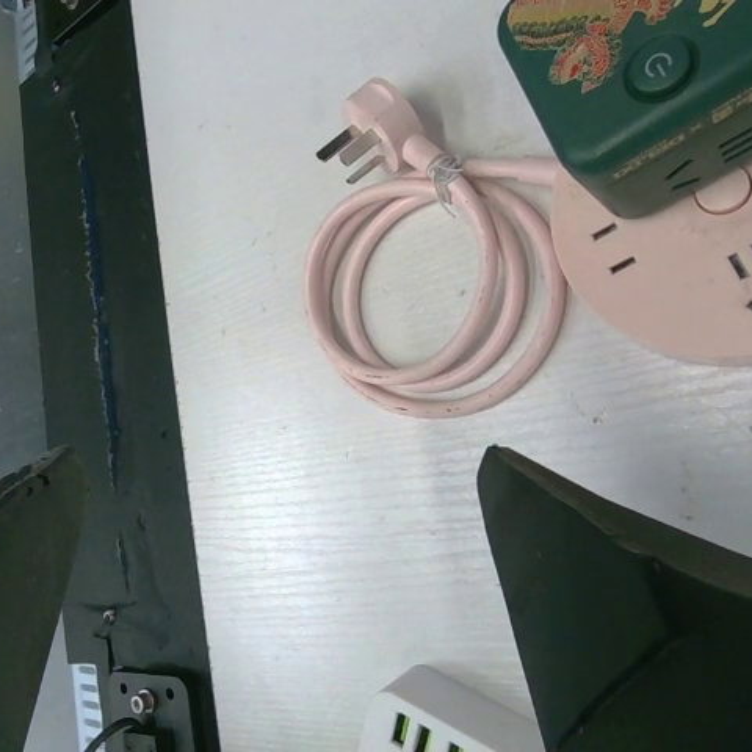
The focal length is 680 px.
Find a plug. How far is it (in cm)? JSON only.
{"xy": [383, 133], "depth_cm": 26.6}
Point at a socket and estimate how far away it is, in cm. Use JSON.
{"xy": [738, 278], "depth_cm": 19.3}
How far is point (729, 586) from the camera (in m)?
0.072
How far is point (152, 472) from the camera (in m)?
0.388
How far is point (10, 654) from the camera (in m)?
0.110
